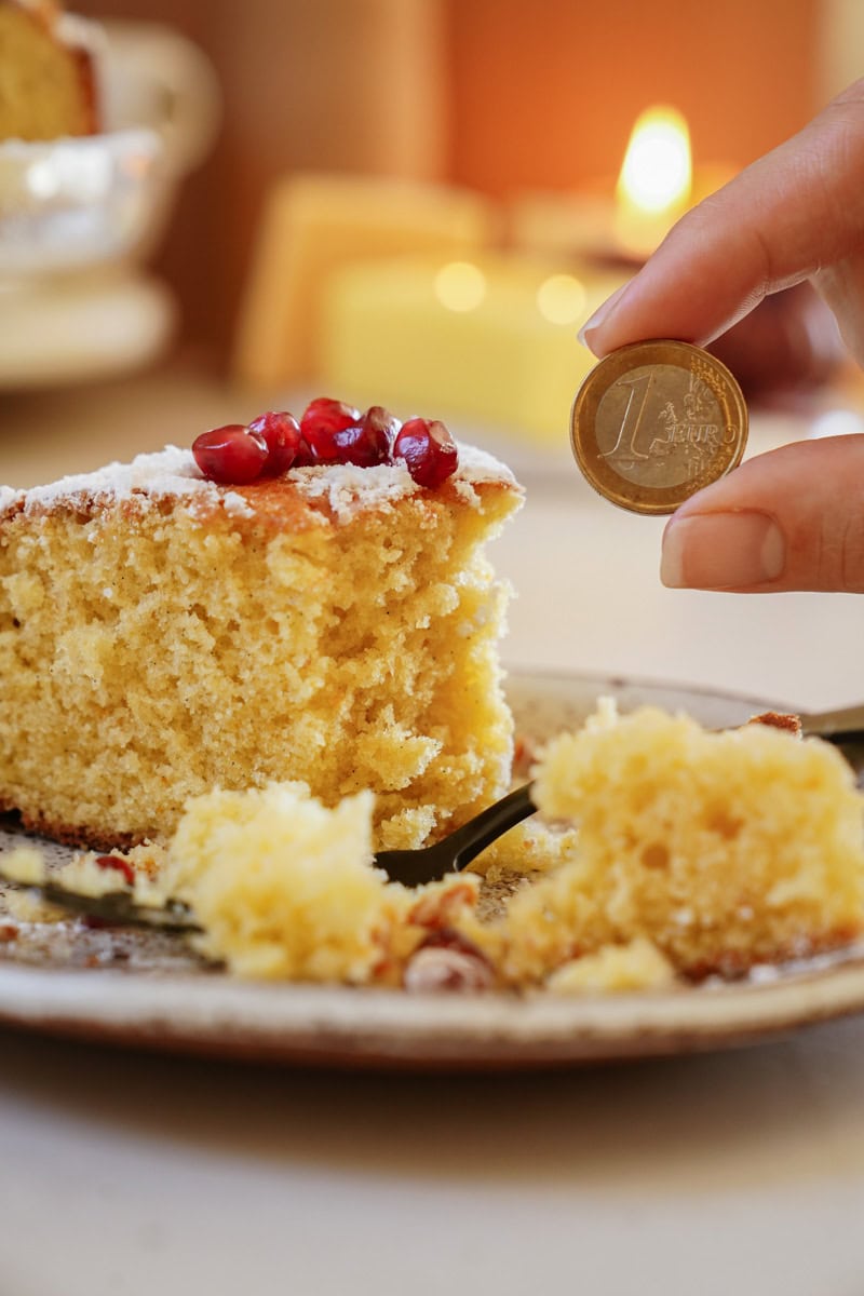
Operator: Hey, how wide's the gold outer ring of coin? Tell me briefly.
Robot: Somewhere near 23 mm.
